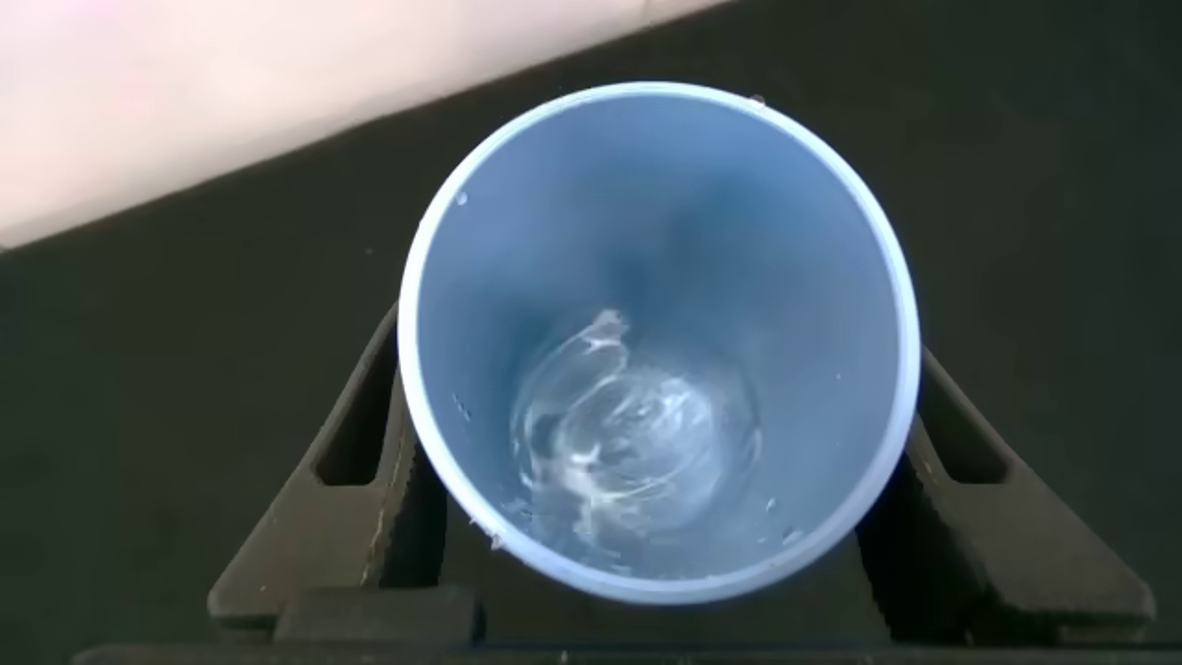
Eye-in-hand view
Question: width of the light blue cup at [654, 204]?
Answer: 6.7 cm.

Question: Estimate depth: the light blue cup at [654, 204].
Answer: 10.7 cm.

